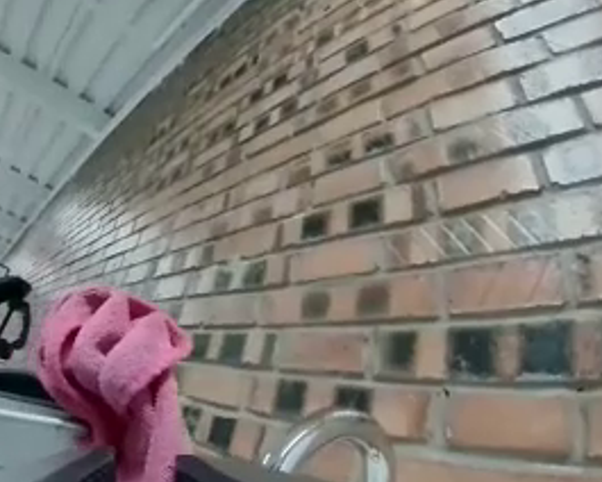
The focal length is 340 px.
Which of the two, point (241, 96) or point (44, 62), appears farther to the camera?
point (44, 62)

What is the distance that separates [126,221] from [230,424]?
0.819 metres

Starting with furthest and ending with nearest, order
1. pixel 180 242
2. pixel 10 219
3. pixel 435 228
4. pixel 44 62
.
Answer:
1. pixel 10 219
2. pixel 44 62
3. pixel 180 242
4. pixel 435 228

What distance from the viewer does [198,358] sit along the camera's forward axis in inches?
20.72

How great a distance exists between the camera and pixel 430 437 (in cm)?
31.2

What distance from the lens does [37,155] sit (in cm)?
266.6

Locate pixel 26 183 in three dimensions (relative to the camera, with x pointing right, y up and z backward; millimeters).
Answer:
(-2874, 748, -2892)

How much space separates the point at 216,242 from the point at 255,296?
0.182 metres

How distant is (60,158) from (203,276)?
3060 mm

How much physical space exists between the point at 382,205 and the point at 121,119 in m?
1.928

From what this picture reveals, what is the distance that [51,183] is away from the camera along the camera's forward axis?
9.940 feet

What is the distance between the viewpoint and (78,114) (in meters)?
2.127

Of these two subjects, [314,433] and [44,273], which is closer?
[314,433]

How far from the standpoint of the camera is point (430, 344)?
0.361 metres

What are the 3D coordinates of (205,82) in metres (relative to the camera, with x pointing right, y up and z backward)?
(-0.291, 0.552, -1.124)

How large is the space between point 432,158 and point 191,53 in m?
1.362

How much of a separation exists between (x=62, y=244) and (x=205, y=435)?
151.2 cm

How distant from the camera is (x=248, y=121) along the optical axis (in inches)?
31.50

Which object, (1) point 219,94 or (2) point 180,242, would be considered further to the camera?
(1) point 219,94

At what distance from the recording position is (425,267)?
40.6 centimetres

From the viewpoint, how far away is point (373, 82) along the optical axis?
1.974 feet

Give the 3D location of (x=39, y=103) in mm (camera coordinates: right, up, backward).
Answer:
(-1776, 1101, -1935)

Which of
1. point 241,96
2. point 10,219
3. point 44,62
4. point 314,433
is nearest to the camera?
point 314,433
